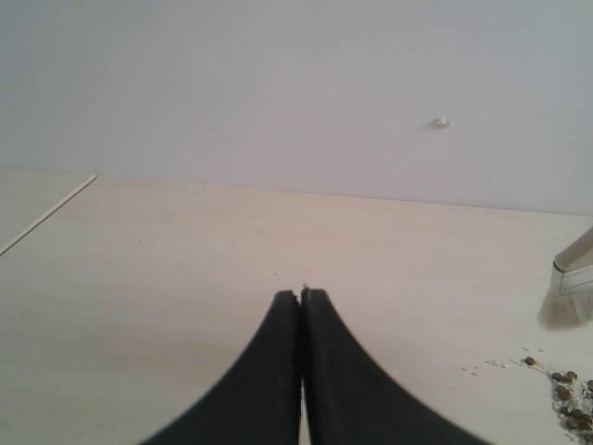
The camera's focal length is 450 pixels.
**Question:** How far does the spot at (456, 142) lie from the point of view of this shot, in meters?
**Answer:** 0.644 m.

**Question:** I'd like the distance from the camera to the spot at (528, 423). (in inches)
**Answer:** 13.8 in.

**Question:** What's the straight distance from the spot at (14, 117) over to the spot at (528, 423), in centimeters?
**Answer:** 74.2 cm.

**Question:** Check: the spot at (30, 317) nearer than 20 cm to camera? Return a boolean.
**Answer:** False

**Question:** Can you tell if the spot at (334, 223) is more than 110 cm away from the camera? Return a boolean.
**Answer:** False

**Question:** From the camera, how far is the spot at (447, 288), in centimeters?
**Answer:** 50.1 cm.

